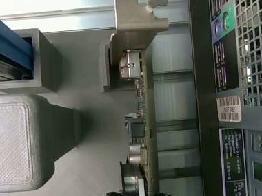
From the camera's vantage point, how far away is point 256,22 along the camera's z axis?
151 mm

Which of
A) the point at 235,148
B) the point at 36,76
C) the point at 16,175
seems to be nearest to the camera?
the point at 16,175

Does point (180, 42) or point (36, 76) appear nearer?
point (36, 76)

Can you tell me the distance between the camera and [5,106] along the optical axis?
0.249ft

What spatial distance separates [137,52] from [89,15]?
0.103 m

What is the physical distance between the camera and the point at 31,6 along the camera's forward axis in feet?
0.744

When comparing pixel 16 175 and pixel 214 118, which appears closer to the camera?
pixel 16 175

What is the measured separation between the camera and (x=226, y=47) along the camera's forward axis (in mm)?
190

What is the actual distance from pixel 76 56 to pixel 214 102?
4.47 inches

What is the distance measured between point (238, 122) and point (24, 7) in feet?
0.617

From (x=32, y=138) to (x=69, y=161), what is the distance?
0.144m

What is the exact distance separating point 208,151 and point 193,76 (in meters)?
0.059

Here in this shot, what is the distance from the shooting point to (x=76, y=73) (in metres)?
0.220

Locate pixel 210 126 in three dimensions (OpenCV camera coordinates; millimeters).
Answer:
(61, 22, 209)

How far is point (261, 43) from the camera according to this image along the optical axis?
146 millimetres

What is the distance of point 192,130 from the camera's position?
22.5cm

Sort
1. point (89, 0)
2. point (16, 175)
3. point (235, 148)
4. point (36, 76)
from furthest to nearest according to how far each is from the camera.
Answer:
point (89, 0) > point (235, 148) > point (36, 76) > point (16, 175)

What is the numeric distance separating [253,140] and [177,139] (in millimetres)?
57

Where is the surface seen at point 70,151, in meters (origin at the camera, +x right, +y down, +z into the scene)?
(-0.048, 0.043, 0.214)

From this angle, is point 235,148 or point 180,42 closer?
point 235,148

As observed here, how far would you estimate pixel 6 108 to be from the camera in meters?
0.076

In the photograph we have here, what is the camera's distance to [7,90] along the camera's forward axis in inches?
7.25

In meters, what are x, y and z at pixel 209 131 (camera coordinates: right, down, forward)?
(0.060, 0.026, 0.209)
